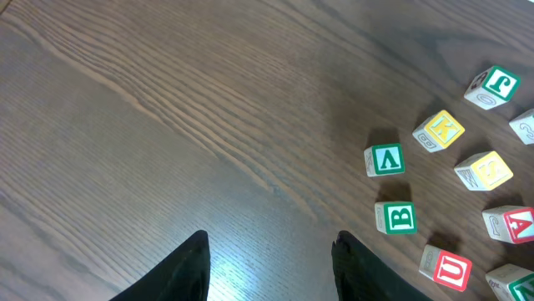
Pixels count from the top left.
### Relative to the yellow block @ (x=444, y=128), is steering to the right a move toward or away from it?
toward

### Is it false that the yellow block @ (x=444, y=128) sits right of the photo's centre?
no

